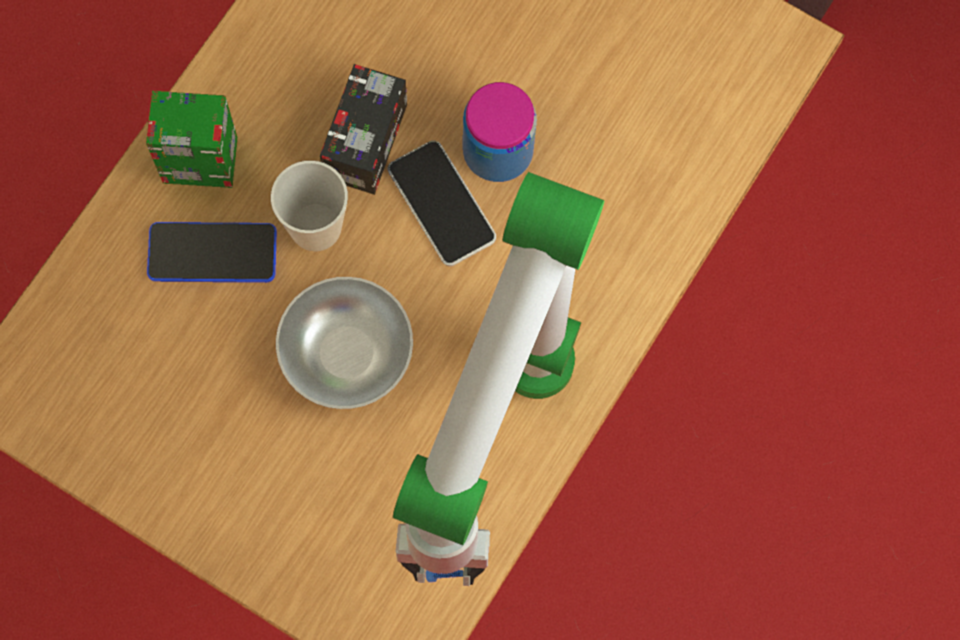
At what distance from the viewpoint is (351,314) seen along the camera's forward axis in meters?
2.30

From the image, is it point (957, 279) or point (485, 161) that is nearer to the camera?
point (485, 161)

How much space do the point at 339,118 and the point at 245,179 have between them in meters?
0.15

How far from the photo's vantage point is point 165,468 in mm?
2255

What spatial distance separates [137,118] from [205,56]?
0.98 metres

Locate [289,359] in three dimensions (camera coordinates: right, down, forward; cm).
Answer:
(-22.2, 4.6, 226.6)

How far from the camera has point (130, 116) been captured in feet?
10.99

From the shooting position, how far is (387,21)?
2.41 metres

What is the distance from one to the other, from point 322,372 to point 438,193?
26.0cm

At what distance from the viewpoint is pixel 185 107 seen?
2234 mm

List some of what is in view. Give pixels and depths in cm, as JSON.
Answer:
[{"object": "box", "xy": [365, 127], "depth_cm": 228.8}, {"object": "phone", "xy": [212, 252], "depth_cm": 231.9}]

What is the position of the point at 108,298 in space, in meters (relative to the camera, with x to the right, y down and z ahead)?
(-0.441, -0.026, 2.311)

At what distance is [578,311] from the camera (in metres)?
2.31

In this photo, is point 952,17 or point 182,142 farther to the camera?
point 952,17

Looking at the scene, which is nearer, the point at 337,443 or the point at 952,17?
the point at 337,443

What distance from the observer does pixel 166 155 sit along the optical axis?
7.400 ft

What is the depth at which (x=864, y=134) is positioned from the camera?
3358 mm

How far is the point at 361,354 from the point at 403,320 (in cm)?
6.9
